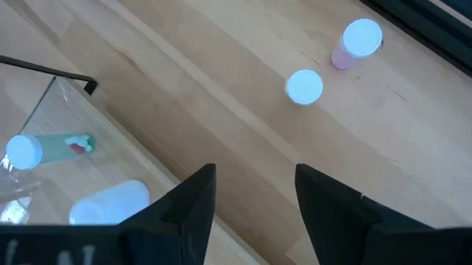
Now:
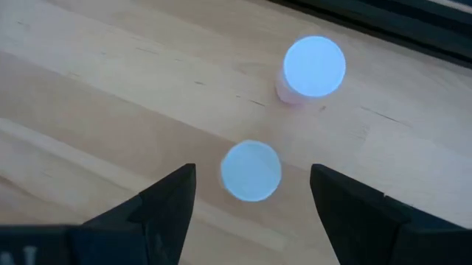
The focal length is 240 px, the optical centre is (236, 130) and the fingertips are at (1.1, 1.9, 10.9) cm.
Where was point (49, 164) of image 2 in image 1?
[162, 61]
